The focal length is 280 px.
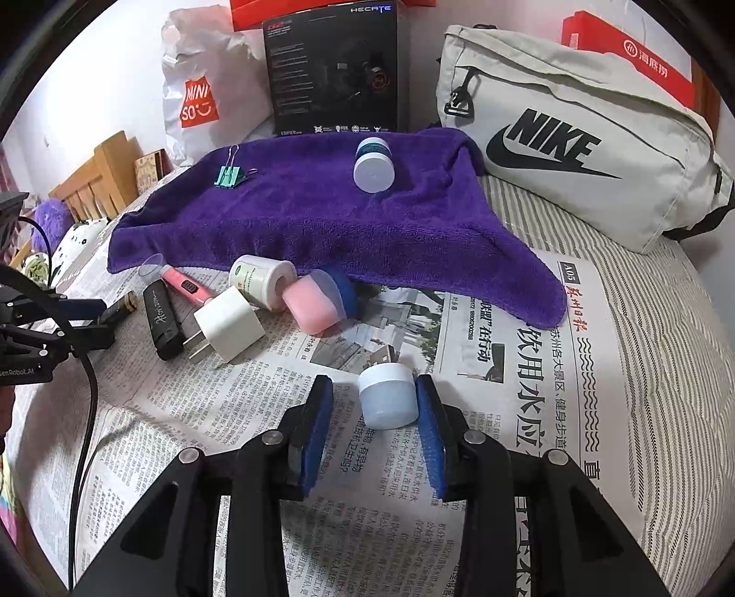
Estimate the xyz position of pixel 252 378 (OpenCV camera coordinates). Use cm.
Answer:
(-6.1, 3.3, 13.1)

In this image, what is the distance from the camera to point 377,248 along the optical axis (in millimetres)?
152

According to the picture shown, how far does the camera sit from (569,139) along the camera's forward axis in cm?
18.3

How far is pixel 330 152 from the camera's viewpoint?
0.294 meters

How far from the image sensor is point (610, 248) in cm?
20.0

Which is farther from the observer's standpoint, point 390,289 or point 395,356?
point 390,289

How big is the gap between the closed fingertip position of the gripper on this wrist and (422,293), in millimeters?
65

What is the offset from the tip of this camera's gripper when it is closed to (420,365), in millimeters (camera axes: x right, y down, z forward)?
(21, -11, 5)

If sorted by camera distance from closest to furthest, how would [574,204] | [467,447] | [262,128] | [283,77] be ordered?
[467,447] < [574,204] < [283,77] < [262,128]

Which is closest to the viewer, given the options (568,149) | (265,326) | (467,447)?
(467,447)

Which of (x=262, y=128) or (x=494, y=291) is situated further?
(x=262, y=128)

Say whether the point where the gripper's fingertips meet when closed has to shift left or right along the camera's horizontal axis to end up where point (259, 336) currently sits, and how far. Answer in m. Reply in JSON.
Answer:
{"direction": "left", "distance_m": 0.062}

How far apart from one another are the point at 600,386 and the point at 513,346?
0.191 ft

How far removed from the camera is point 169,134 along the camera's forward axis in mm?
358

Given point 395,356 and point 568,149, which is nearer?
point 395,356

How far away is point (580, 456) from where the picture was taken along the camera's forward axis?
93 mm

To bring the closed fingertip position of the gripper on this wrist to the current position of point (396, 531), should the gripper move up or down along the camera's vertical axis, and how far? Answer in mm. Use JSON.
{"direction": "down", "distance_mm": 45}

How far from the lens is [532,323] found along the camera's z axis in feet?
0.464

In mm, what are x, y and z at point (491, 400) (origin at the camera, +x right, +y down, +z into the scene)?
(55, 41, 119)

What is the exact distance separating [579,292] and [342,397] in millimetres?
161

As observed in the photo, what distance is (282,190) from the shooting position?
0.255 meters

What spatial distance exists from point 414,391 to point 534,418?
62mm

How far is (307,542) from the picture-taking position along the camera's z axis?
0.257 ft

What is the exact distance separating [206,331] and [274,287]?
0.142 feet

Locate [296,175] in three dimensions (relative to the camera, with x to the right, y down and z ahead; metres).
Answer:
(-0.085, -0.153, 0.282)

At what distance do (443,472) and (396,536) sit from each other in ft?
0.144

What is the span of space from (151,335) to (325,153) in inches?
10.65
